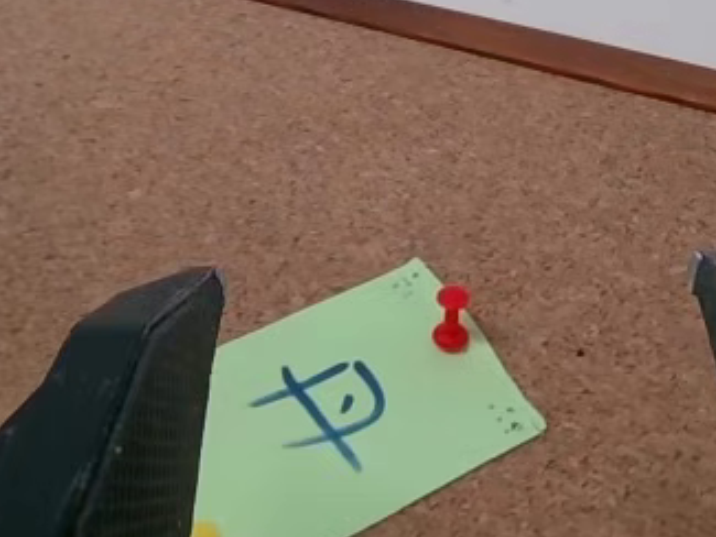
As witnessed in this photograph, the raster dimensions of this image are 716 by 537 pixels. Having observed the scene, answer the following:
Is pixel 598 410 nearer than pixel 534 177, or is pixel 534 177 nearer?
pixel 598 410

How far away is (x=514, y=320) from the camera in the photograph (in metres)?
0.187

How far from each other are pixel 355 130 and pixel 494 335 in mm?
80

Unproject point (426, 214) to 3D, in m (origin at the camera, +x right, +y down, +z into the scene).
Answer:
(0.017, -0.013, 0.212)

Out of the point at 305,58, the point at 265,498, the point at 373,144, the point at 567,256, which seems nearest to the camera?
the point at 265,498

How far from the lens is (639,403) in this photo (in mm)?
170

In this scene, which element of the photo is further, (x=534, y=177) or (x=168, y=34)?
(x=168, y=34)

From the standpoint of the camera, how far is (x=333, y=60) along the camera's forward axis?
26.2 cm

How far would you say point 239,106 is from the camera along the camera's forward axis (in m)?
0.249

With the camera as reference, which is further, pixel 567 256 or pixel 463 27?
pixel 463 27

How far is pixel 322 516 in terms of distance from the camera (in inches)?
6.28

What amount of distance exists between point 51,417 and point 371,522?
3.85 inches

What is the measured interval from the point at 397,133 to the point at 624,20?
10.4 cm

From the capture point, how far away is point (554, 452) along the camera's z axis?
164 millimetres

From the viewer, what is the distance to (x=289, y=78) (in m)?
0.257

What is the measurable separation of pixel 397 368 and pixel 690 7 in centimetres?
18.7

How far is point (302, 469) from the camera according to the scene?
0.166 m

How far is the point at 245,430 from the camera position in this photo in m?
0.174

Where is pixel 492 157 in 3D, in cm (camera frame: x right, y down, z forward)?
(3.5, -2.9, 22.4)

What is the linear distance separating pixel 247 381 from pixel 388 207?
0.194ft

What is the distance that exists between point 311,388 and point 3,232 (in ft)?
0.316

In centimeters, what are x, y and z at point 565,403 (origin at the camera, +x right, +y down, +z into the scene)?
(4.1, 2.7, 17.1)

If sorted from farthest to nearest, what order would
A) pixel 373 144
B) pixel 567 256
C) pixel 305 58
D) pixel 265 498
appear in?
pixel 305 58
pixel 373 144
pixel 567 256
pixel 265 498
